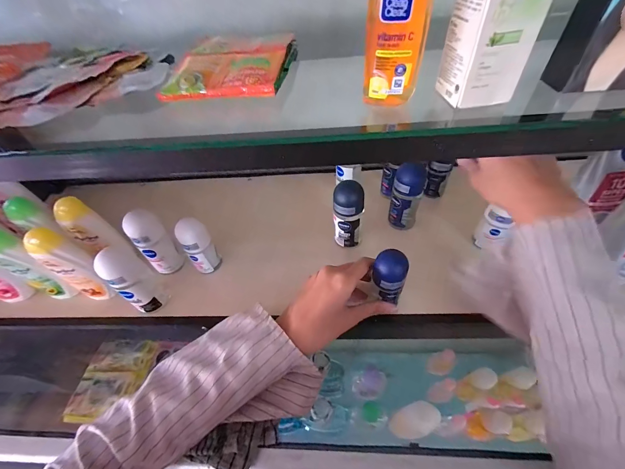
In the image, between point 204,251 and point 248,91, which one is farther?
point 204,251

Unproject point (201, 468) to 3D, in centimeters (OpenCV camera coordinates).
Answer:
(-11.6, 24.3, 29.3)

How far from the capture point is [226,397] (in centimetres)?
26.2

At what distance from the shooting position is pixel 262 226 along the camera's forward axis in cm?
69.1

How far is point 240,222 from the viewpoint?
65.7 centimetres

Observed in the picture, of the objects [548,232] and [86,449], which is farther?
[86,449]

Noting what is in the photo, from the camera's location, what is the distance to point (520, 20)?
160 millimetres

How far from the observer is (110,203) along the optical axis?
1.676 ft

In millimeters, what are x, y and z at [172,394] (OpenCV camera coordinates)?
(-133, 151, 266)

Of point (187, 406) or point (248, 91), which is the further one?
point (187, 406)

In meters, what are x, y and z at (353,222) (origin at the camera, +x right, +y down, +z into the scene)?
(0.053, -0.015, 0.363)

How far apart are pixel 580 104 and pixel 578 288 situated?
13.5cm

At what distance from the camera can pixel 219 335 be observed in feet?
0.992

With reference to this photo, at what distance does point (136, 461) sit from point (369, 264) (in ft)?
0.919

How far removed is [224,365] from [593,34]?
368 millimetres

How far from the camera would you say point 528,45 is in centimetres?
17.0

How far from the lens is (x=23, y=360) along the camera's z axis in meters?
0.489

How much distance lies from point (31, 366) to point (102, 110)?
53.8cm

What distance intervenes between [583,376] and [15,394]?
0.808 meters

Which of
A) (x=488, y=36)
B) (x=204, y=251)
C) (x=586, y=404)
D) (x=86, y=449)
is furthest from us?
(x=204, y=251)

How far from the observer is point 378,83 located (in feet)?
0.641

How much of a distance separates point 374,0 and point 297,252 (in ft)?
2.013

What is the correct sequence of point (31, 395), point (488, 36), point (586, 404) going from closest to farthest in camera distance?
point (488, 36) → point (586, 404) → point (31, 395)
